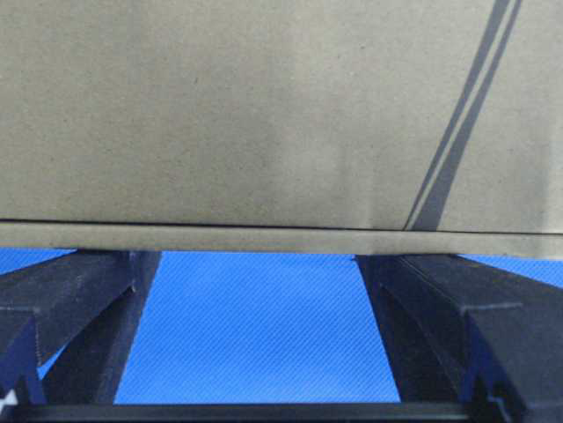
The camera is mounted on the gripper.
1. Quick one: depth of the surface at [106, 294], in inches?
4.8 inches
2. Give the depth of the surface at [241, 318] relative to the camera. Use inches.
7.7 inches
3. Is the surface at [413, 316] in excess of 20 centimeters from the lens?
no
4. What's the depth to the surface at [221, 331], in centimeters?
19.6 centimeters
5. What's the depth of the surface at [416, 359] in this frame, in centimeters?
13.0 centimeters
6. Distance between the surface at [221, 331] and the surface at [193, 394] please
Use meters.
0.025 meters
